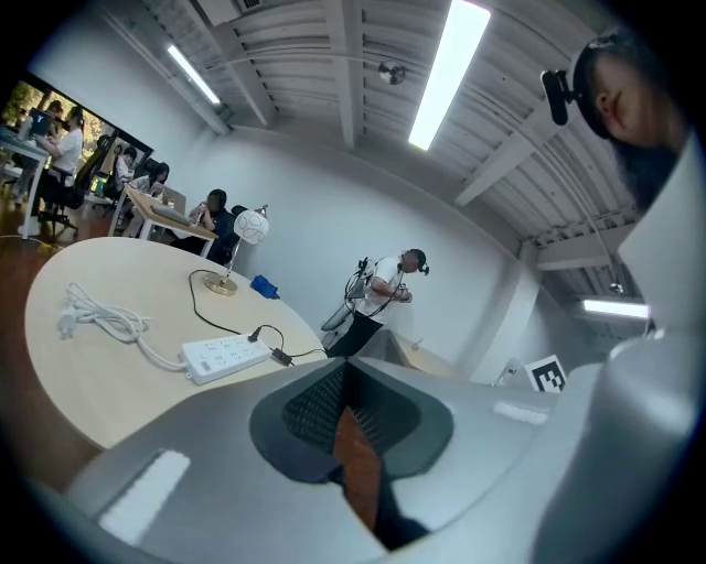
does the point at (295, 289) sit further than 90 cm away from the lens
yes
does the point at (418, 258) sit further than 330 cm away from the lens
no
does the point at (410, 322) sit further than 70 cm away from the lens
yes
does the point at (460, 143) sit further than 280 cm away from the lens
no
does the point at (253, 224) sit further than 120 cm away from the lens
no
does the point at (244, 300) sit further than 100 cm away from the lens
no
